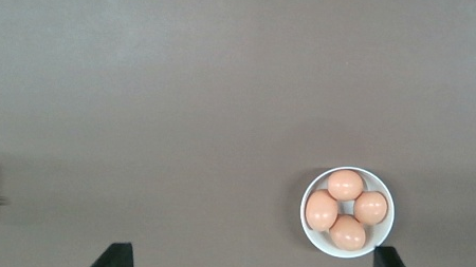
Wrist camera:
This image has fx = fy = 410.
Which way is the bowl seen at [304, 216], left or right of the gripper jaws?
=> Right.
